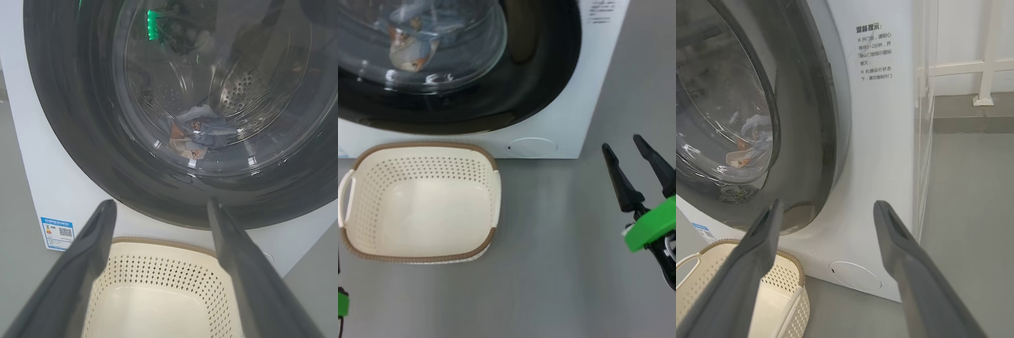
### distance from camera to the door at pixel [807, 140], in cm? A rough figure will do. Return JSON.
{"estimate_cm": 21}

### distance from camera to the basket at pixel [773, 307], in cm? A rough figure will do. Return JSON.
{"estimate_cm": 48}

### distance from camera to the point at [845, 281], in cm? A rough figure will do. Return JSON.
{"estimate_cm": 44}

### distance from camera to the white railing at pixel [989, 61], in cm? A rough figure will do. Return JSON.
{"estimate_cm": 78}

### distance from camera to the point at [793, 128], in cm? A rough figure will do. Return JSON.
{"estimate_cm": 21}

